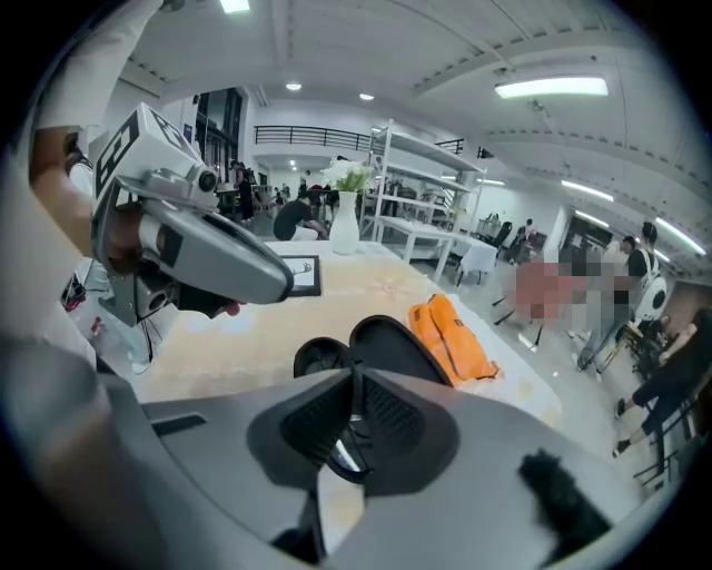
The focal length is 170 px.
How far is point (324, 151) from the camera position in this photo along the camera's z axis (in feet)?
18.694

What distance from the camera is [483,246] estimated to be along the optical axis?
6.549 feet

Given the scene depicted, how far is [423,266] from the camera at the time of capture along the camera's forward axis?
9.272ft

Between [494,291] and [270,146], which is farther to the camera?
[270,146]

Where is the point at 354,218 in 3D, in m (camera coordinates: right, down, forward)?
(-0.013, -0.228, 0.545)

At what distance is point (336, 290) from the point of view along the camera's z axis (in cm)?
37.4

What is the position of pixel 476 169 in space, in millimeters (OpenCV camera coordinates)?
(2082, -2038, 2214)

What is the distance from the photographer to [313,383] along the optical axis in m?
0.085

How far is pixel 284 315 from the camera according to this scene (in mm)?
283

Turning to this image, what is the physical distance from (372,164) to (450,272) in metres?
2.217

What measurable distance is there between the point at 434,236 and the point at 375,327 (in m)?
1.643

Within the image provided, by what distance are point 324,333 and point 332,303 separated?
0.266 ft

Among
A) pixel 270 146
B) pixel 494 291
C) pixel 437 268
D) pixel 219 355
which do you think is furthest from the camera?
pixel 270 146

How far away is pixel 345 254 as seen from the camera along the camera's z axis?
0.579 metres

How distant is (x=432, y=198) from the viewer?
2449 millimetres

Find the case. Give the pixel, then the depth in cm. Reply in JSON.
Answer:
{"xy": [378, 333], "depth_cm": 22.1}

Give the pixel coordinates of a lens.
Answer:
(337, 452)

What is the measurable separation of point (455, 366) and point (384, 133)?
8.625 feet

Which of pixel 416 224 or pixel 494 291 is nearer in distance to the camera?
pixel 416 224
